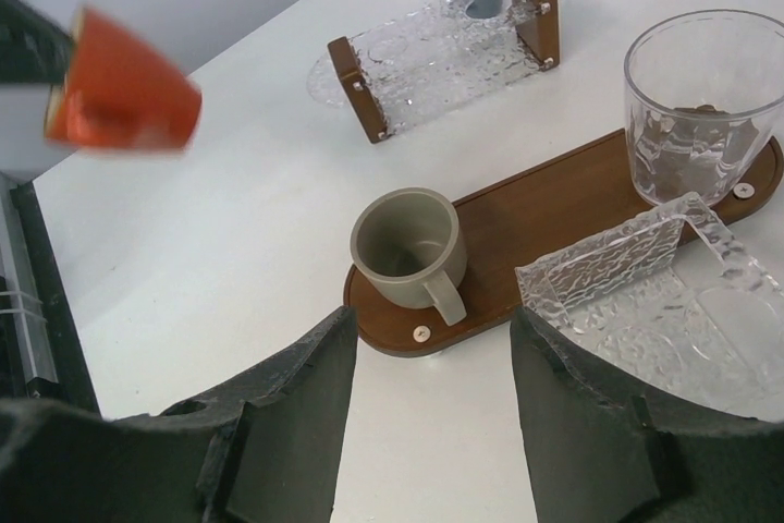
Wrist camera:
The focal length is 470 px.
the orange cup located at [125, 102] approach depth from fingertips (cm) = 9.8
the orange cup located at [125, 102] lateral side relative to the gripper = left
